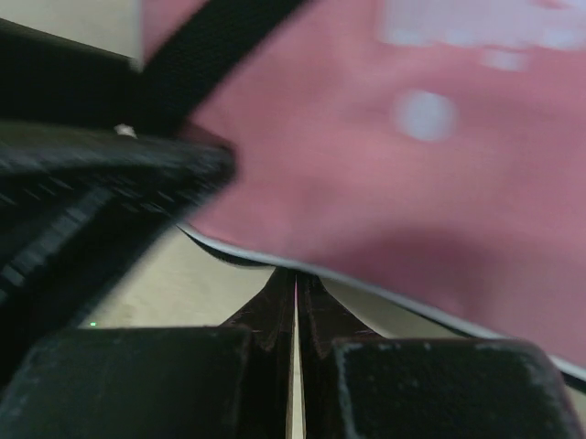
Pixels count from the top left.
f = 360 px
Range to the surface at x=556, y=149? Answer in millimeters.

98

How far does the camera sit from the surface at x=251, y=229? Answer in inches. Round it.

5

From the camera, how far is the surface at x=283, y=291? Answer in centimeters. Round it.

11

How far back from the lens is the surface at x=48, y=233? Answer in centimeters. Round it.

7

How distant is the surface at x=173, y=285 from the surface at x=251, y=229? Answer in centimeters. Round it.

10

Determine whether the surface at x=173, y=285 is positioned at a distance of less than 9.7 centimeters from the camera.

Nope

